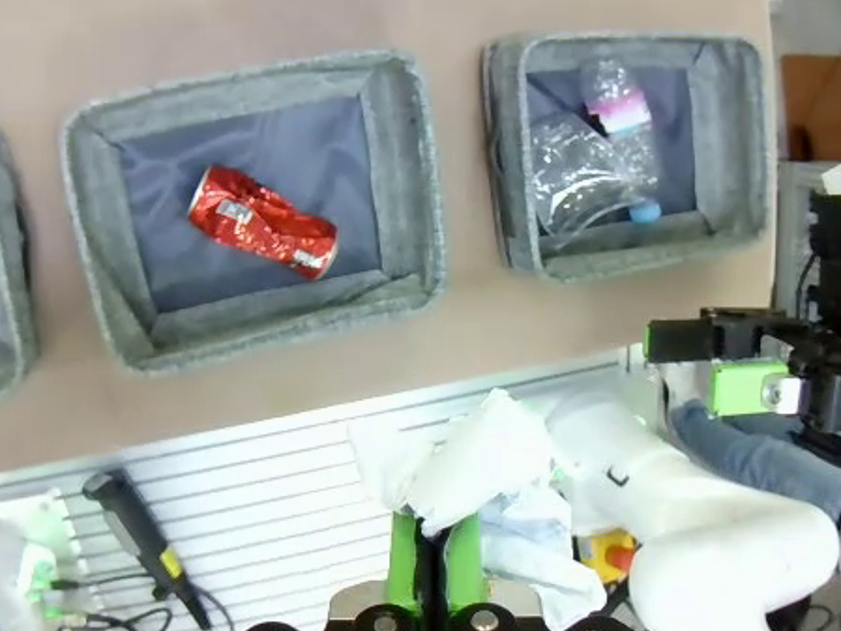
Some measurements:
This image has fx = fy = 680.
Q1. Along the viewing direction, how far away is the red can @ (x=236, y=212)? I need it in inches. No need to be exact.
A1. 21 inches

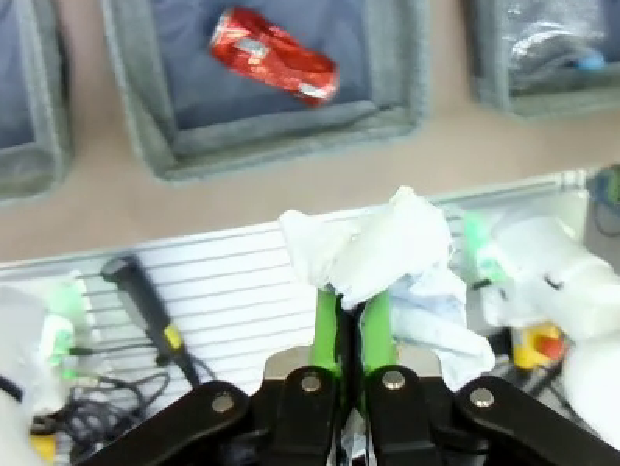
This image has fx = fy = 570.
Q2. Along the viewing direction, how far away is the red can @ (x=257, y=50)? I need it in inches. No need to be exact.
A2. 20 inches

